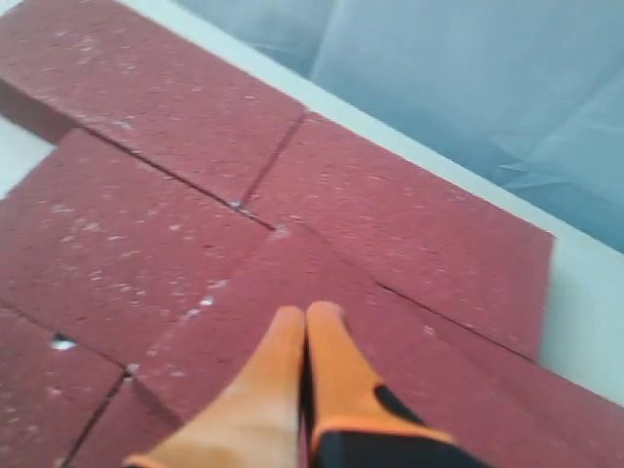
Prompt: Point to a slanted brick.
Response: [243, 292]

